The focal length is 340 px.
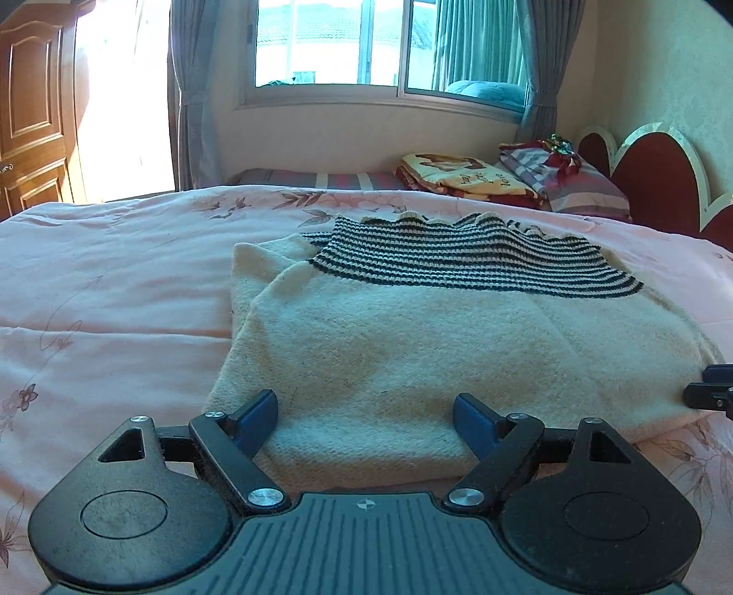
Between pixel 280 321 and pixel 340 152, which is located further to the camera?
pixel 340 152

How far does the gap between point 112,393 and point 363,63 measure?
79.12 inches

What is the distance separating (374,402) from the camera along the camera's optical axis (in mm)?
153

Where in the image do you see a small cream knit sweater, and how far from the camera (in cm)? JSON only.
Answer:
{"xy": [412, 348], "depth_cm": 18.0}

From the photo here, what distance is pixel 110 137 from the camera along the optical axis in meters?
1.825

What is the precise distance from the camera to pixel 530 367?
0.171 meters

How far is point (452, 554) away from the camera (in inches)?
1.80

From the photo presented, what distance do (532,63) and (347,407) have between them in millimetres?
2071

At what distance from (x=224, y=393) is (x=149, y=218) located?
1.087ft

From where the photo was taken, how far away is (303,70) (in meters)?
1.532

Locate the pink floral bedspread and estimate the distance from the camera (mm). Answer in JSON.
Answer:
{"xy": [115, 293], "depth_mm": 226}

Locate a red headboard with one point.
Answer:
[664,183]

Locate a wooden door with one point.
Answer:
(32, 101)

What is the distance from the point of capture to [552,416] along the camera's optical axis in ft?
0.480

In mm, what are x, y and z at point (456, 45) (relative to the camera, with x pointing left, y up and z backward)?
(-836, 2510, -2336)

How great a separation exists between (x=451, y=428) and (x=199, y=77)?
1809mm

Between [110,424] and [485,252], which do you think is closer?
[110,424]

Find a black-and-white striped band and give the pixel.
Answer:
(472, 261)

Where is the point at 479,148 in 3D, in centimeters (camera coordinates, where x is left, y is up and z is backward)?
(-64.1, 95.4, -169.3)

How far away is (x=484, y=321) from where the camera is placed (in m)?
0.202

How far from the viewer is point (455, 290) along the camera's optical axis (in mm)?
229

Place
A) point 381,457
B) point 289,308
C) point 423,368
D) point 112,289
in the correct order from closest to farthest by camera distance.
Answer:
point 381,457
point 423,368
point 289,308
point 112,289

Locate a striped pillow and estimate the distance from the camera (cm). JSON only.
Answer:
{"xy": [582, 183], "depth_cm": 112.3}
